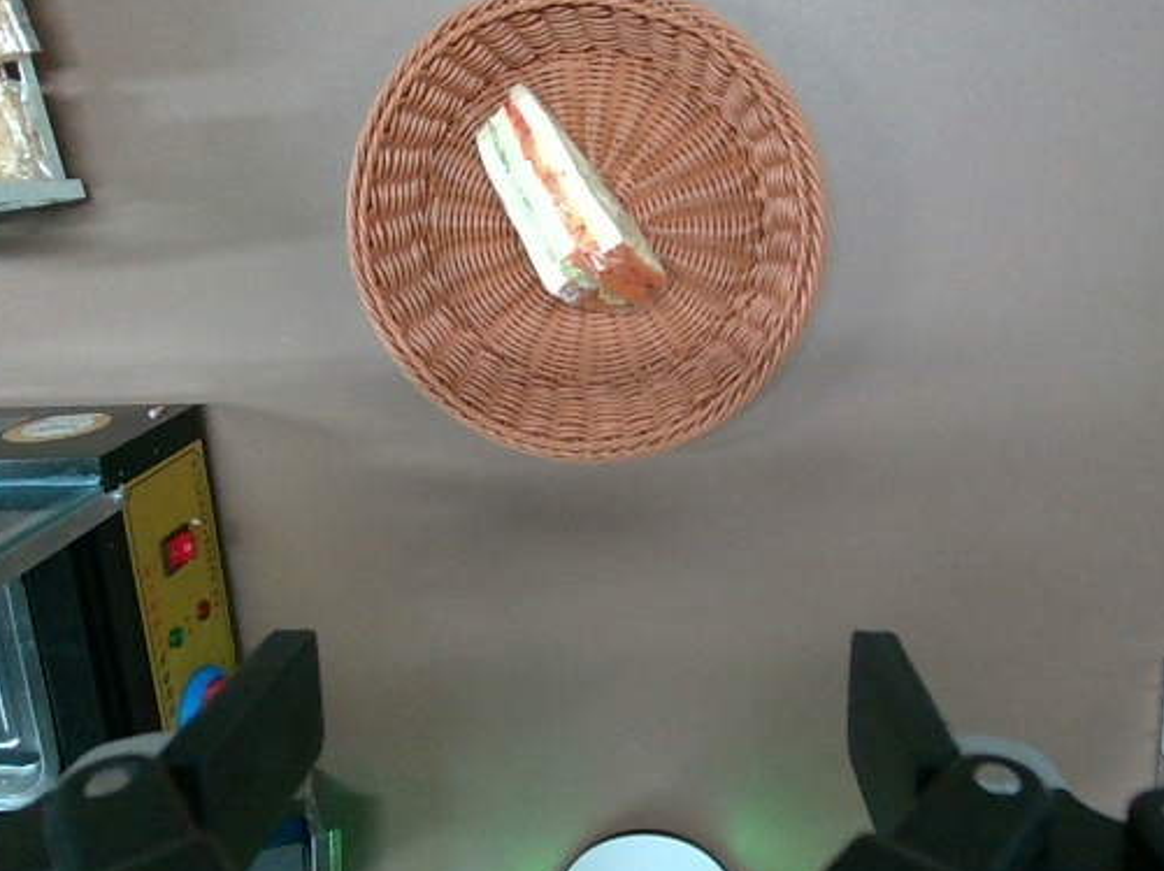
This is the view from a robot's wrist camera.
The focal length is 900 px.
1. What's the depth to the sandwich at pixel (568,196)?
0.502 m.
2. Does the width of the sandwich at pixel (568,196) exceed 0.1 m?
No.
